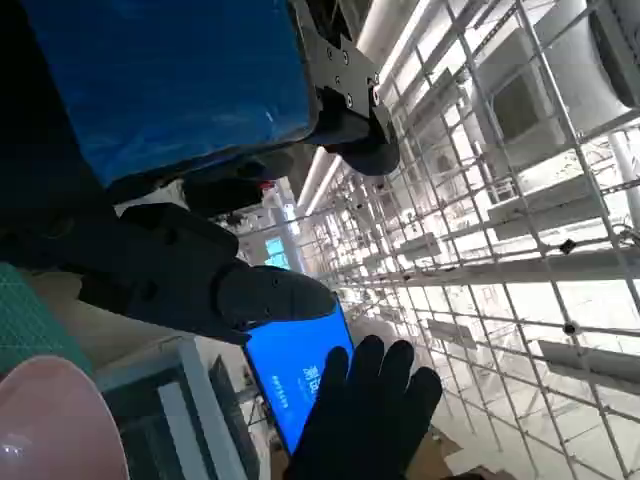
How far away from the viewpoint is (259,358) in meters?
1.145

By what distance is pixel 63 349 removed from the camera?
19.91 inches

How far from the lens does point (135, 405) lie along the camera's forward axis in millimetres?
1110

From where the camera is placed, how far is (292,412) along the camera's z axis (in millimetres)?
1168

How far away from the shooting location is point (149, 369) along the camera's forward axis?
3.755 feet

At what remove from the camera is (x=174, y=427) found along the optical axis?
1.098 meters

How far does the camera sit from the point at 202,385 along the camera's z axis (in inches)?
44.47

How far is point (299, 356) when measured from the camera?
1.184 metres
